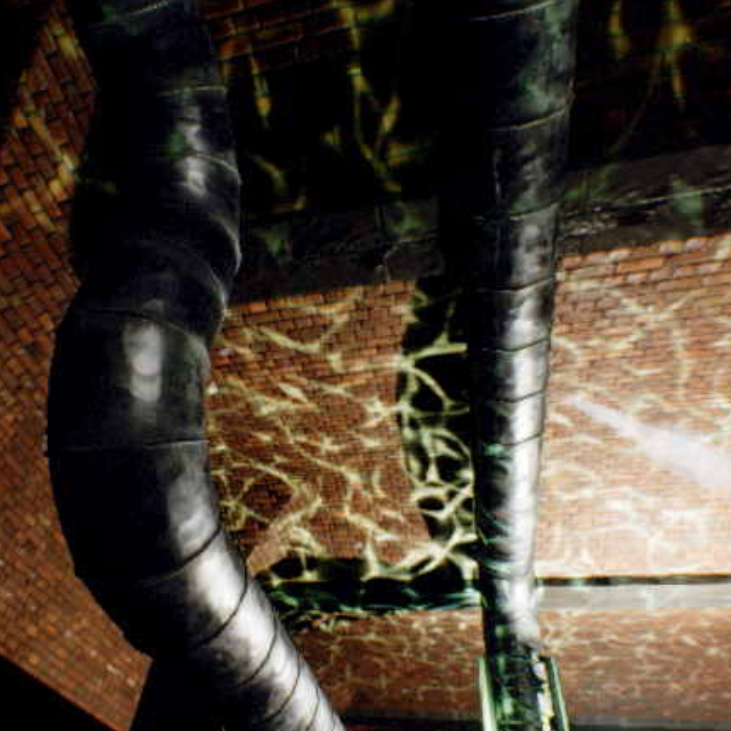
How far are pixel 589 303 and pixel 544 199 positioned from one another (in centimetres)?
130

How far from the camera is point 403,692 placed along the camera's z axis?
9790mm

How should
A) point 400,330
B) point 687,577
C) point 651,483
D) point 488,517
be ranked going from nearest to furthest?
1. point 400,330
2. point 488,517
3. point 651,483
4. point 687,577

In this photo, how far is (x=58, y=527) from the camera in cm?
482

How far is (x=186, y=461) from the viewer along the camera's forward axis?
2.05 m

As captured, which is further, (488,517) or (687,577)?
(687,577)

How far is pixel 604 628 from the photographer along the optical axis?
8073 mm

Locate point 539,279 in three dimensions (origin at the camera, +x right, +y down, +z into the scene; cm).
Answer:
(112, -53, 376)

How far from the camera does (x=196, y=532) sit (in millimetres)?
2057

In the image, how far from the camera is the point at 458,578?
22.3ft

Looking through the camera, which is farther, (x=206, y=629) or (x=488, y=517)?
(x=488, y=517)

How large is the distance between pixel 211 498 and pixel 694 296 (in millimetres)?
3915

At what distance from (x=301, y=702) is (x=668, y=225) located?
3.74 meters

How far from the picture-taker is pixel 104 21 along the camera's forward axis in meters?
2.54

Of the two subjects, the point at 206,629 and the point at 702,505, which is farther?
the point at 702,505

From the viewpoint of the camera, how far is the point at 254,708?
2.70 metres

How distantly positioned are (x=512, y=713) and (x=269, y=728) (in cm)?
355

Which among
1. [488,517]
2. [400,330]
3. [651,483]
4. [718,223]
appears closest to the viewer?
[718,223]

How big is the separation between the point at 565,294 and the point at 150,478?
11.3 feet

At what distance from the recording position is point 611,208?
12.0ft

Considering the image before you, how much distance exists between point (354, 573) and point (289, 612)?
1.47 m

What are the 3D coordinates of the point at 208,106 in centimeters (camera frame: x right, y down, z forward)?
(-80, -128, 284)

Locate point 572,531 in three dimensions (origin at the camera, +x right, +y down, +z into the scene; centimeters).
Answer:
(236, 195, 633)
